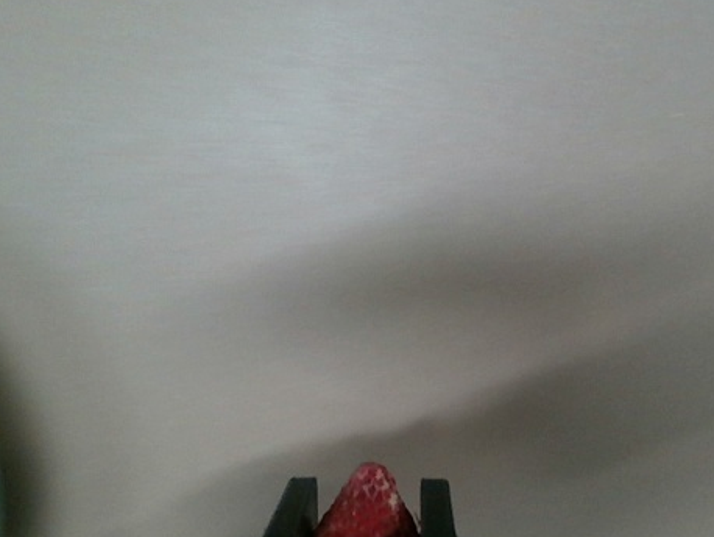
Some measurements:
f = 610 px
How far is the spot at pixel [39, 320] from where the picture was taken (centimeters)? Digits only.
20.0

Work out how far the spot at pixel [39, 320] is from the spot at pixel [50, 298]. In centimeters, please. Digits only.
0.8

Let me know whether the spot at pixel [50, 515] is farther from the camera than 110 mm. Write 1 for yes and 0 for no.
1

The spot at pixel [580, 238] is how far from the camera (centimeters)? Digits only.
18.1

